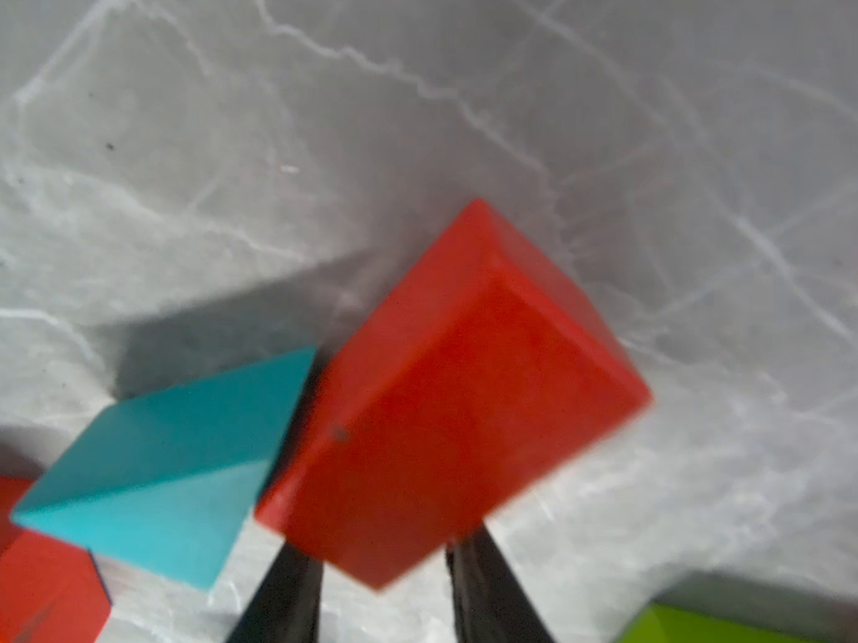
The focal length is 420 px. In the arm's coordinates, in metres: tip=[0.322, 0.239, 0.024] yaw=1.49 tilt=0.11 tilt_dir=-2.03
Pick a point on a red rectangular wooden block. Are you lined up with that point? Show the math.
Red rectangular wooden block: pixel (483, 376)
Where the gripper would land: (376, 478)
Gap right in the picture: about 0.017 m
Gap up in the picture: about 0.053 m
Picture right, in the arm's axes = (cos(yaw), sin(yaw)) = (cos(1.49), sin(1.49)) = (0.081, 0.997)
Picture up, in the arm's axes = (-sin(yaw), cos(yaw)) = (-0.997, 0.081)
Move = gap right * picture right + gap up * picture up = 0.017 * (0.081, 0.997) + 0.053 * (-0.997, 0.081) = (-0.051, 0.021) m
New position = tip + move = (0.322, 0.239) + (-0.051, 0.021) = (0.271, 0.260) m
Length of the move = sqrt((-0.051)^2 + 0.021^2) = 0.055 m
Lined up (within 0.02 m)? 0.055 >= 0.02, so no
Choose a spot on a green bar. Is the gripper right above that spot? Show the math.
Green bar: pixel (673, 638)
Where the gripper would land: (376, 478)
Gap right in the picture: about 0.080 m
Gap up in the picture: about -0.040 m
Picture right, in the arm's axes = (cos(yaw), sin(yaw)) = (cos(1.49), sin(1.49)) = (0.081, 0.997)
Picture up, in the arm's axes = (-sin(yaw), cos(yaw)) = (-0.997, 0.081)
Move = gap right * picture right + gap up * picture up = 0.080 * (0.081, 0.997) + (-0.040) * (-0.997, 0.081) = (0.046, 0.077) m
New position = tip + move = (0.322, 0.239) + (0.046, 0.077) = (0.368, 0.316) m
Length of the move = sqrt(0.046^2 + 0.077^2) = 0.090 m
Lined up (within 0.02 m)? 0.090 >= 0.02, so no
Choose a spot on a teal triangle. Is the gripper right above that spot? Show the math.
Teal triangle: pixel (149, 492)
Where the gripper would land: (376, 478)
Gap right in the picture: about -0.036 m
Gap up in the picture: about 0.027 m (measured in the arm's xy plane; from this camera angle, the point appears below the landing spot)
Picture right, in the arm's axes = (cos(yaw), sin(yaw)) = (cos(1.49), sin(1.49)) = (0.081, 0.997)
Picture up, in the arm's axes = (-sin(yaw), cos(yaw)) = (-0.997, 0.081)
Move = gap right * picture right + gap up * picture up = -0.036 * (0.081, 0.997) + 0.027 * (-0.997, 0.081) = (-0.030, -0.034) m
New position = tip + move = (0.322, 0.239) + (-0.030, -0.034) = (0.292, 0.205) m
Length of the move = sqrt((-0.030)^2 + (-0.034)^2) = 0.045 m
Lined up (within 0.02 m)? 0.045 >= 0.02, so no
